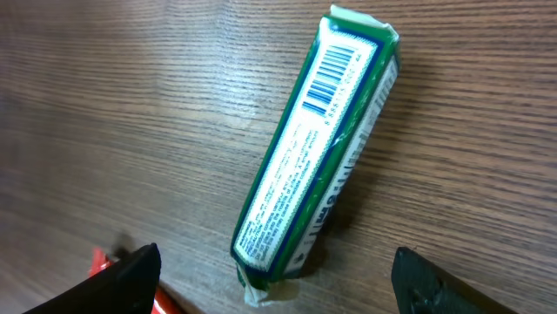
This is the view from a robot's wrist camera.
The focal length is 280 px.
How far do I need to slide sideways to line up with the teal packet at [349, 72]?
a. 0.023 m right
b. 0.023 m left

a

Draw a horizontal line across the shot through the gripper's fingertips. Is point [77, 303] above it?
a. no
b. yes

a

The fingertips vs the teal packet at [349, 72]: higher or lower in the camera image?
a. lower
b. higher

a

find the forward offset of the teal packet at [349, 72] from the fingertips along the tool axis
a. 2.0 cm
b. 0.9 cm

a

